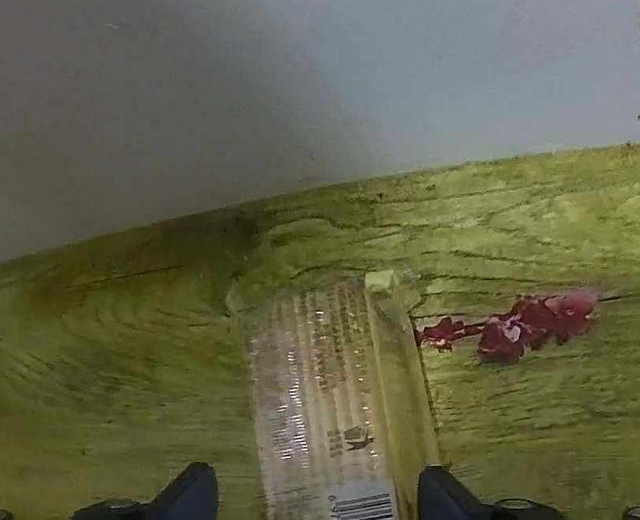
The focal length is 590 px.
Q: need distance pixel (396,257) to pixel (200,107)
In centimeters, please.
A: Around 9.4 centimeters.
Q: Work out how far pixel (544,43) is from the camera's viewpoint. In centimeters, please.
A: That's 18.0 centimeters.
Q: Find the distance between pixel (81,379) and the camera. In centimeters, please.
A: Its depth is about 25.4 centimeters.
Q: Pixel (624,420) is how far from the camera? In centimeters, please.
A: Estimated at 17.3 centimeters.
Q: Is pixel (47,499) less than 50 centimeters away from where the picture was taken?
A: Yes
Q: How much is the distance from pixel (624,420) to pixel (81,379)? In centimeters, please.
A: I'd say 22.6 centimeters.
Q: For this image, determine the depth of pixel (396,257). In centimeters, please.
A: 23.0 centimeters or so.
